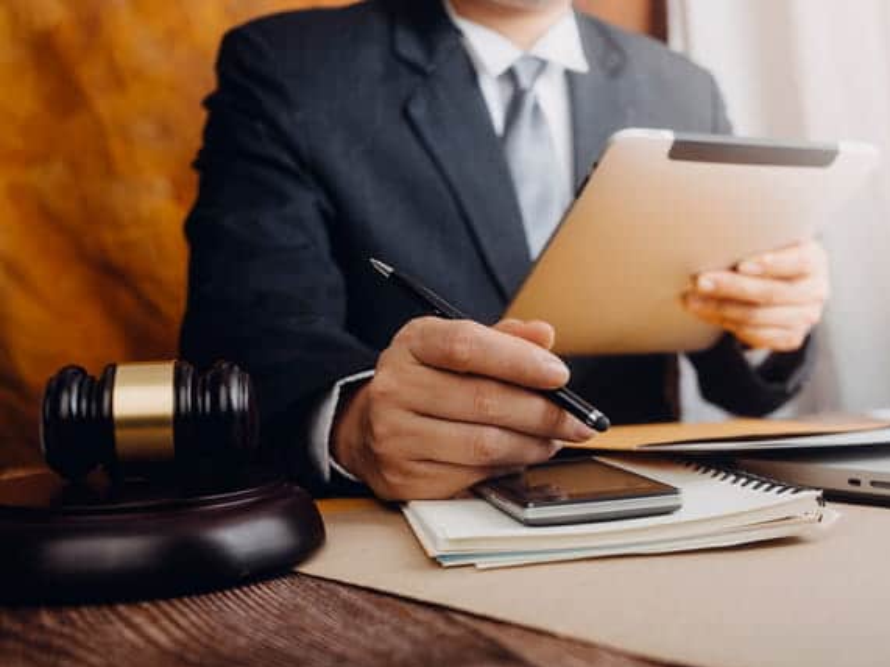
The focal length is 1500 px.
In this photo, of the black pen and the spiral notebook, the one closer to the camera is the spiral notebook.
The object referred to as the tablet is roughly 23cm long.
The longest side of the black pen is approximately 14cm.
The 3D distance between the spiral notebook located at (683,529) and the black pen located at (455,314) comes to 18cm.
